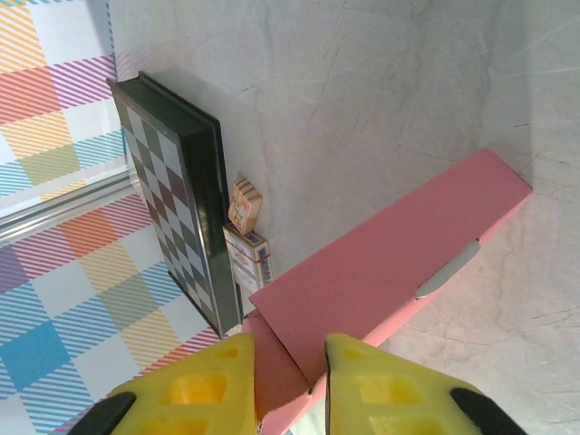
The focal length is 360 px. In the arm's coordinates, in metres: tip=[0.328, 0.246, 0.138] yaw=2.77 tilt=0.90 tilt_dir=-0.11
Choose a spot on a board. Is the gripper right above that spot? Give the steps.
Board: pixel (177, 199)
Going straight down, the gripper lands at: (335, 319)
Gap right in the picture ≈ -0.304 m
Gap up in the picture ≈ -0.150 m, ignoring height (the point only appears above the landing spot because of the viewpoint)
Picture right, in the arm's axes = (cos(yaw), sin(yaw)) = (cos(2.77), sin(2.77)) = (-0.932, 0.363)
Picture up, in the arm's axes = (-sin(yaw), cos(yaw)) = (-0.363, -0.932)
Move = gap right × picture right + gap up × picture up = -0.304 × (-0.932, 0.363) + (-0.150) × (-0.363, -0.932) = (0.338, 0.029) m
New position = tip + move = (0.328, 0.246) + (0.338, 0.029) = (0.666, 0.275) m
Length of the move = √(0.338² + 0.029²) = 0.339 m
Lined up (within 0.02 m)? 0.339 ≥ 0.02, so no
